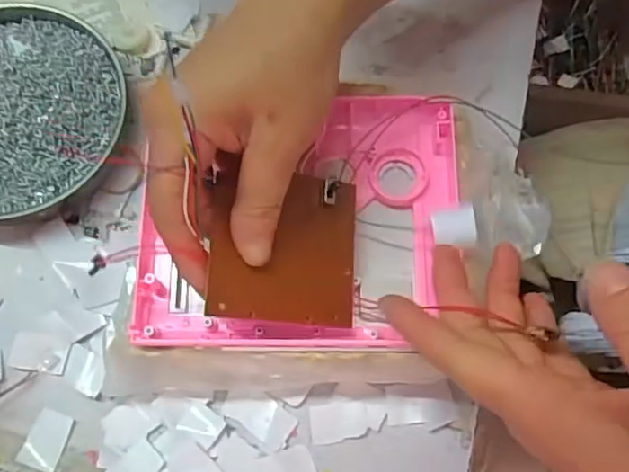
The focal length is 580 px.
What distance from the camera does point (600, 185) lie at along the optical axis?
41.1cm

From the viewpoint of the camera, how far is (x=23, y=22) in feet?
1.176

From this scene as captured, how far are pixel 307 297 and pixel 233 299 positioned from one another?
1.43 inches

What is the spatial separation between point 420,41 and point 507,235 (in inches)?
5.73

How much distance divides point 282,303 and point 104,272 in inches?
4.79

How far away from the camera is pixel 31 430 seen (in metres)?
0.297

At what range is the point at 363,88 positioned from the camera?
0.317 m

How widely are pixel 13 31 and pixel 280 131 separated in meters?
0.222

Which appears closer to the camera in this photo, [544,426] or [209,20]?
[544,426]

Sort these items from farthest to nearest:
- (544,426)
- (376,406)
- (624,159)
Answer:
(624,159) > (376,406) > (544,426)

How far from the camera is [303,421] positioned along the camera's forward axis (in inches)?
11.89

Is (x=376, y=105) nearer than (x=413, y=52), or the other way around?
(x=376, y=105)

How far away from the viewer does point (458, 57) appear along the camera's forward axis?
0.375 m

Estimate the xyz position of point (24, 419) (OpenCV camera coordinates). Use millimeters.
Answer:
(-154, 97, 301)

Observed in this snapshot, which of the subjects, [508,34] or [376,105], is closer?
[376,105]

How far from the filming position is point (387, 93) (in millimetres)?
318

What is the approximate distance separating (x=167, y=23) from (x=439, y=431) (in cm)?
29.9

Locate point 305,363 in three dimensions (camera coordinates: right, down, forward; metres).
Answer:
(-0.004, 0.063, 0.281)

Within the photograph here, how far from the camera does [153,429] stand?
0.980ft

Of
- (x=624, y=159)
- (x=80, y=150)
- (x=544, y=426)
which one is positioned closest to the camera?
(x=544, y=426)

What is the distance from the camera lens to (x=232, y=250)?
10.34 inches

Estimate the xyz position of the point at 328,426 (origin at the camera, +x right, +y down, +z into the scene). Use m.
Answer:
(0.007, 0.101, 0.302)

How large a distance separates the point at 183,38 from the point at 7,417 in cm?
24.7
